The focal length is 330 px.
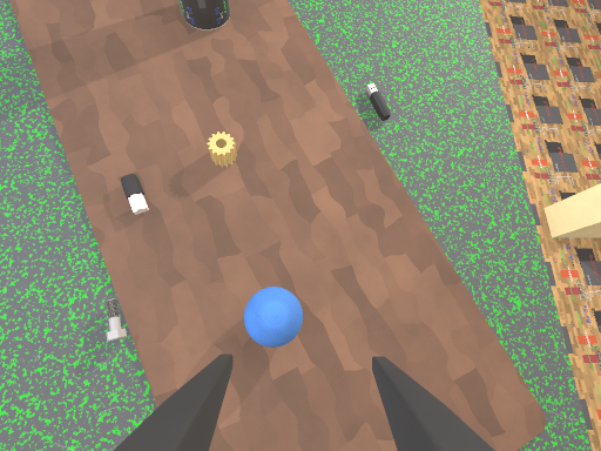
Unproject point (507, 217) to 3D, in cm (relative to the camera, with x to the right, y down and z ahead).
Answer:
(21.1, -0.8, 34.0)

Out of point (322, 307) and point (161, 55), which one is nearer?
point (322, 307)

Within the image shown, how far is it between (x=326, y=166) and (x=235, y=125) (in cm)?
10.1

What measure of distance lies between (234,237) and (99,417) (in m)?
0.169

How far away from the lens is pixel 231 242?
0.299 metres

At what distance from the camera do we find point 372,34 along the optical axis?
0.395 metres

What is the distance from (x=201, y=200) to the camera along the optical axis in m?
0.308

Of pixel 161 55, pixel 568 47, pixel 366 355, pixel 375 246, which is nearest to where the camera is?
pixel 366 355

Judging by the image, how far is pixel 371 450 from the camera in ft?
0.859

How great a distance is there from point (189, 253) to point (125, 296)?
0.201 ft

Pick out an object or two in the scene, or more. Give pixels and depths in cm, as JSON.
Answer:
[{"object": "bolt", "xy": [114, 322], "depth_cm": 26.1}, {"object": "gear", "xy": [222, 154], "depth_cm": 30.2}, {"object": "ball", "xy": [274, 316], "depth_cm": 24.0}, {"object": "plug", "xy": [134, 193], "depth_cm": 29.1}]

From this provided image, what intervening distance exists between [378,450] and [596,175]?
1.783 m

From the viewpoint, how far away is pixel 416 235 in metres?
0.320

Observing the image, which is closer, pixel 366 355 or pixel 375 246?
pixel 366 355

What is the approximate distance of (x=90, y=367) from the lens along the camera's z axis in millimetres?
261

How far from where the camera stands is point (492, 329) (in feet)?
0.996

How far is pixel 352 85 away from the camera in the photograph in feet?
1.212

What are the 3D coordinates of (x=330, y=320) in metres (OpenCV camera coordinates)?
(0.026, 0.081, 0.288)
